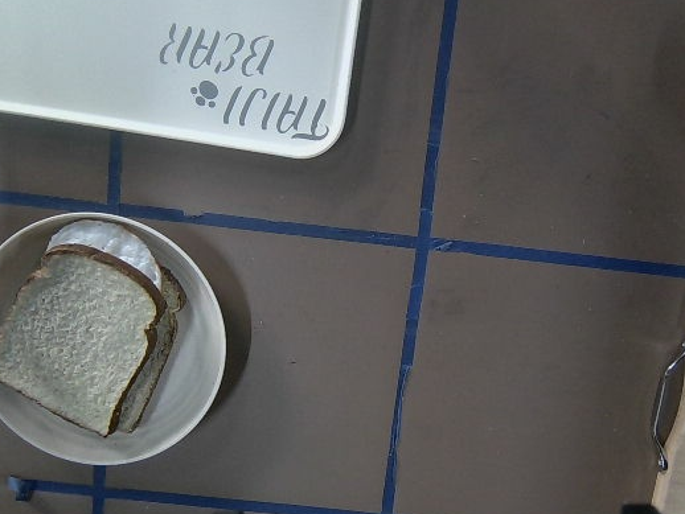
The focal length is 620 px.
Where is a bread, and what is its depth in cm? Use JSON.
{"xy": [73, 345], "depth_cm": 45.7}
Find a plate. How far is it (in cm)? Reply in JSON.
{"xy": [191, 378], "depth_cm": 49.2}
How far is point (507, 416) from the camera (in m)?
0.511
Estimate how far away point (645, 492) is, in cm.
52.3
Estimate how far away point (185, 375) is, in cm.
49.3
